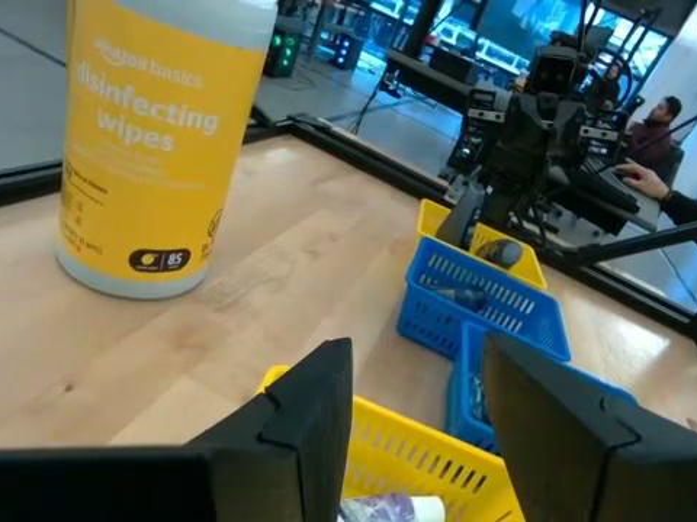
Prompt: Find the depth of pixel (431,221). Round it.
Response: Approximately 23 in.

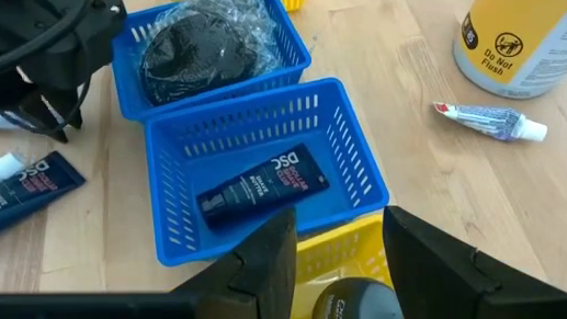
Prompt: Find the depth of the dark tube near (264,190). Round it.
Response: Approximately 11 in.

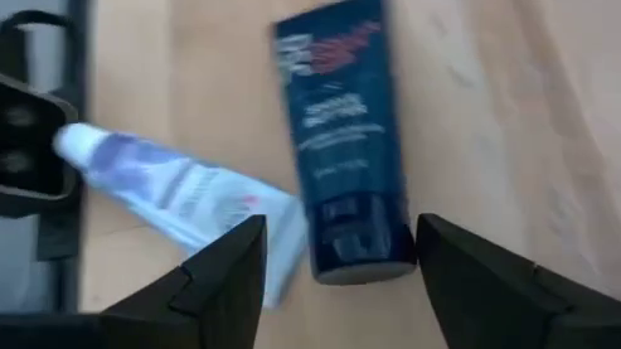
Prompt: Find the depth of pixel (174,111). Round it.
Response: Approximately 6 in.

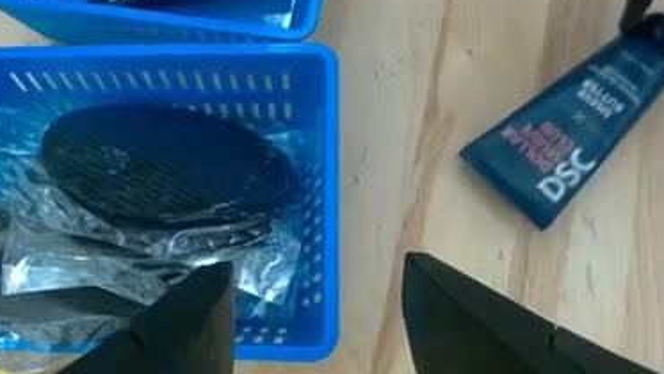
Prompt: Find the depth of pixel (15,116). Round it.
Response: Approximately 9 in.

